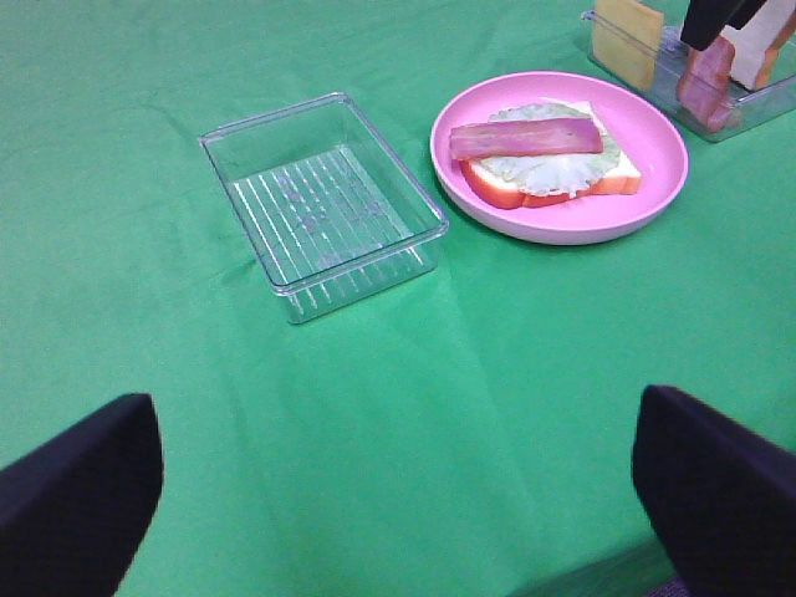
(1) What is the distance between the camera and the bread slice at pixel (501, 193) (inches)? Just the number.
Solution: 19.6
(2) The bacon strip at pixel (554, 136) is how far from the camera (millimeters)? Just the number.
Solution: 518
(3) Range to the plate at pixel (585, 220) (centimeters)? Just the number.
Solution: 49.3
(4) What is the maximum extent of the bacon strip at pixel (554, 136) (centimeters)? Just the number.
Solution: 12.7
